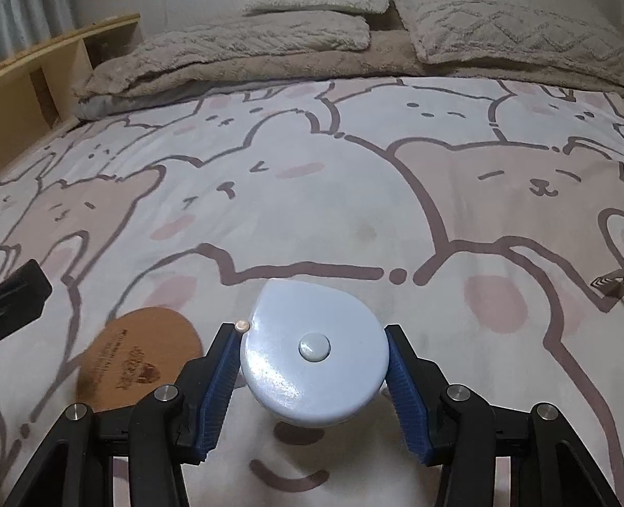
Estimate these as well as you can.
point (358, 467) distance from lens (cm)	12
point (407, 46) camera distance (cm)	56
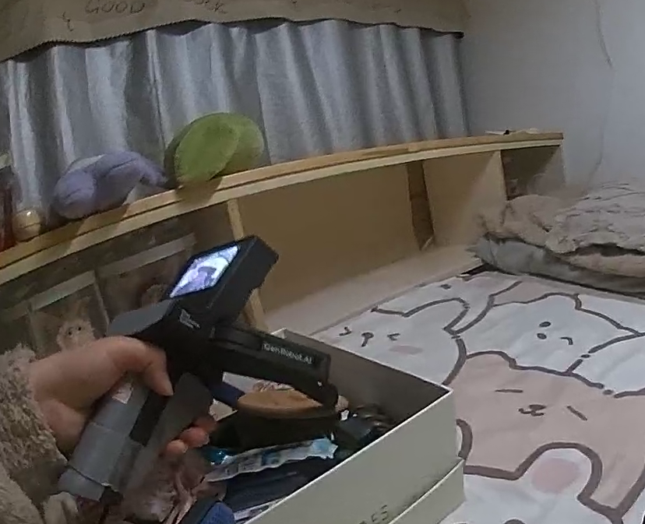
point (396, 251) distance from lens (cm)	126
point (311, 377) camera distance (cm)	32
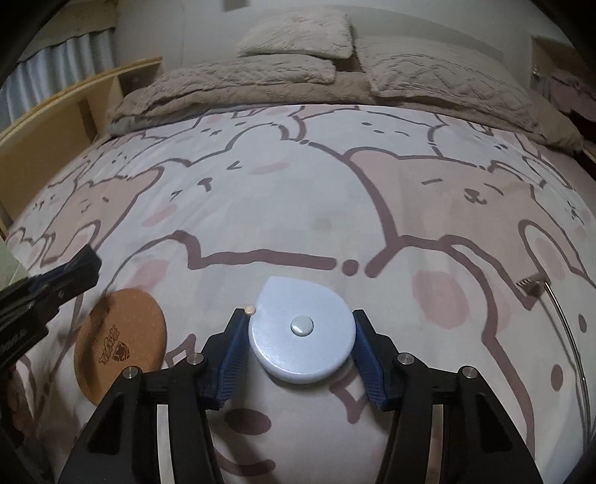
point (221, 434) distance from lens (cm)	8
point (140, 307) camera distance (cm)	13
